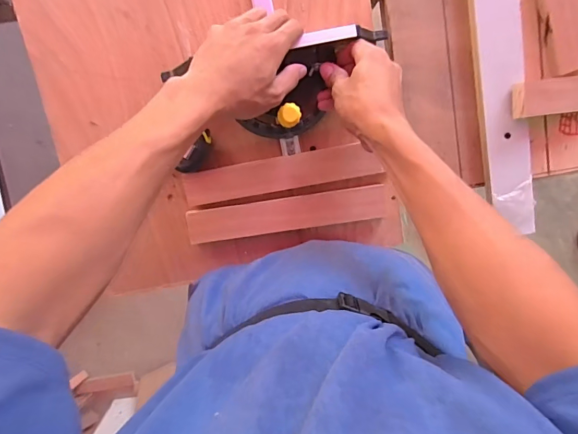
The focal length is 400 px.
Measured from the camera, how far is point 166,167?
0.34 metres

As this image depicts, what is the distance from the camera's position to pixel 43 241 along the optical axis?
25.4 cm

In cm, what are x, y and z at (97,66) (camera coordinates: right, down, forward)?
(-24.3, -19.0, 50.9)

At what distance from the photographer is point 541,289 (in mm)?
277

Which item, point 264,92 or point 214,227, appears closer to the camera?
point 264,92

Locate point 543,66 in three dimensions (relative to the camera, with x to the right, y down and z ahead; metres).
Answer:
(0.323, -0.192, 0.508)

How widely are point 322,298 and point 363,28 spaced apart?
332 mm

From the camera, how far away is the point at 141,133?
33.6 centimetres

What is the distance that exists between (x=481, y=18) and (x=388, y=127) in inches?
9.54

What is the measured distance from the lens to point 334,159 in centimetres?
52.4

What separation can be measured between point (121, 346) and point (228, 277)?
3.864 ft

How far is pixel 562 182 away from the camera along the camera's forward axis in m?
1.36

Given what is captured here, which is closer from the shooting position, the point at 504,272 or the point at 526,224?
the point at 504,272

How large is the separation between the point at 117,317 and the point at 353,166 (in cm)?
124.7

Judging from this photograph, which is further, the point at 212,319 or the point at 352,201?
the point at 352,201

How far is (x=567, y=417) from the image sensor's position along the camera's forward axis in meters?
0.23

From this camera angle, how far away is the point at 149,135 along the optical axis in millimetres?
336

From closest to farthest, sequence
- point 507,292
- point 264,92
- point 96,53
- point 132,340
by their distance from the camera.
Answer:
1. point 507,292
2. point 264,92
3. point 96,53
4. point 132,340

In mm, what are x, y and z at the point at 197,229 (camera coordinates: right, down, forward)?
(-122, 16, 539)

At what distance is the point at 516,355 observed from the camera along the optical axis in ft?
0.93

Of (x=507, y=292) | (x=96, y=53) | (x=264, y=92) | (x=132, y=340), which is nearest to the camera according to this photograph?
(x=507, y=292)

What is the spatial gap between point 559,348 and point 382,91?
0.862ft

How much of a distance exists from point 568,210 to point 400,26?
1213mm
